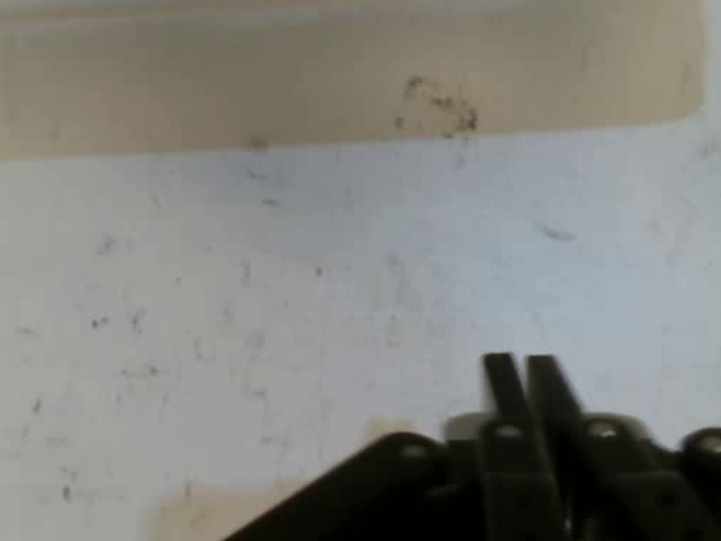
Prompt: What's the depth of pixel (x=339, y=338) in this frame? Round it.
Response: approx. 37 centimeters

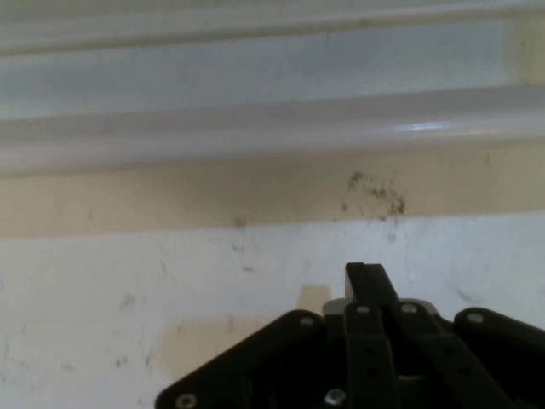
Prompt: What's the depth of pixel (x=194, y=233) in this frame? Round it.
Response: approx. 31 centimeters

